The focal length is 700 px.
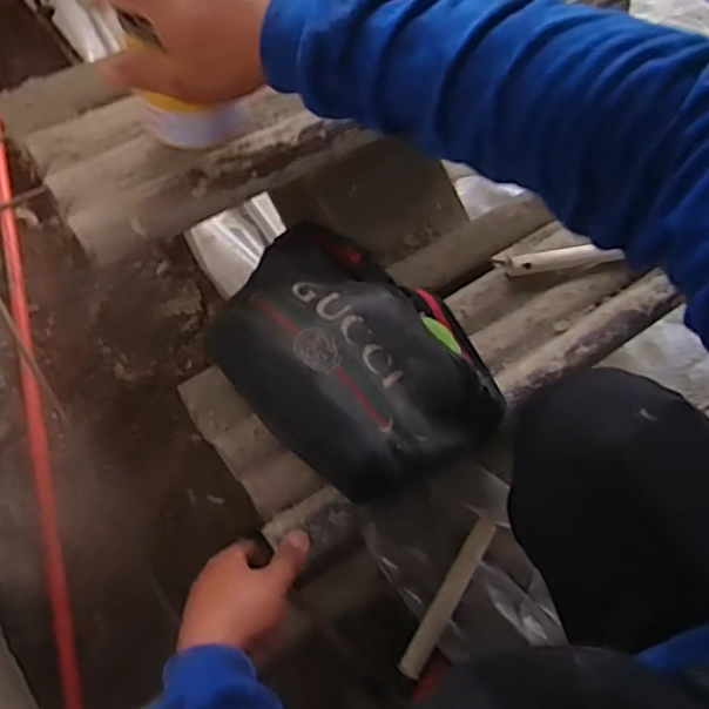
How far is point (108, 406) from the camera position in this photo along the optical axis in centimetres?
95.5

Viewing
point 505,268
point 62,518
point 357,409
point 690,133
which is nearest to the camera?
point 690,133

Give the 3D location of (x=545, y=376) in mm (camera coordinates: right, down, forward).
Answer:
(185, 21, 676)

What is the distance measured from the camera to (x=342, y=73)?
399 millimetres

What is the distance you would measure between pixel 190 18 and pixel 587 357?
46.7cm

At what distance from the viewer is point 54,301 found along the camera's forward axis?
3.472ft

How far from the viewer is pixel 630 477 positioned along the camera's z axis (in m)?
0.52

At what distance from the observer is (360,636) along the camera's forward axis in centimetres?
76.8

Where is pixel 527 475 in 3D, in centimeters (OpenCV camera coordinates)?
(14.6, 10.3, 58.8)

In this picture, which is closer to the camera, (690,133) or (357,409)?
(690,133)

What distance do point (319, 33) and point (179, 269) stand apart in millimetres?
654

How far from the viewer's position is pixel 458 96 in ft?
1.25

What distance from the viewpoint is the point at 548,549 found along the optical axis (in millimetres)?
576

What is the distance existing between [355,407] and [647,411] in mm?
230

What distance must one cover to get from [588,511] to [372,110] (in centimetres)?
34.9

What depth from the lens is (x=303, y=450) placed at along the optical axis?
0.61 m

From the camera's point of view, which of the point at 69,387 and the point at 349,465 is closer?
the point at 349,465

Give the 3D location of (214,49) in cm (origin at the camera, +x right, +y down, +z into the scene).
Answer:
(-8.7, -19.0, 43.3)

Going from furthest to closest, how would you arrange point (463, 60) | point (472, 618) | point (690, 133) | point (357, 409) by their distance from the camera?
point (472, 618), point (357, 409), point (463, 60), point (690, 133)

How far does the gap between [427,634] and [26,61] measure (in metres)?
1.15

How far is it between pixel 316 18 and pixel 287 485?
388 mm

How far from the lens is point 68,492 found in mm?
917

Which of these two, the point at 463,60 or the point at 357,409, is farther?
the point at 357,409
